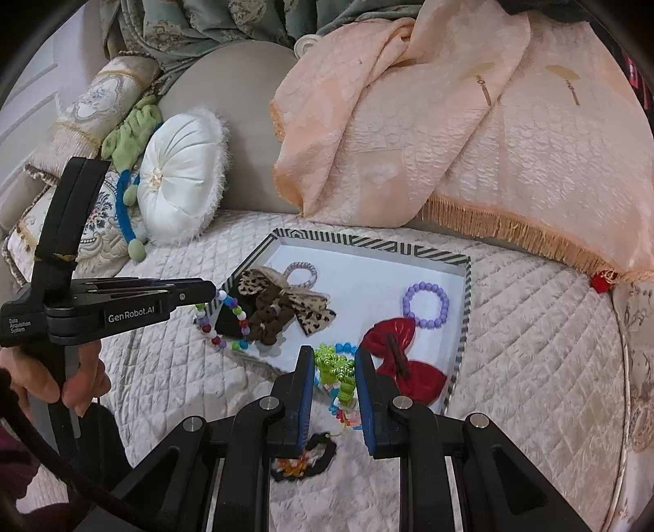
Could you figure out which of the point at x=144, y=396 and the point at x=227, y=196 is farther away? Answer: The point at x=227, y=196
Need depth of the point at x=284, y=251 from the camera. (Unit: millimeters) A rough figure will do. Answer: 441 mm
What distance is the point at x=246, y=397 from the camera at? (Unit: millimeters) A rough figure will do. Answer: 263 mm
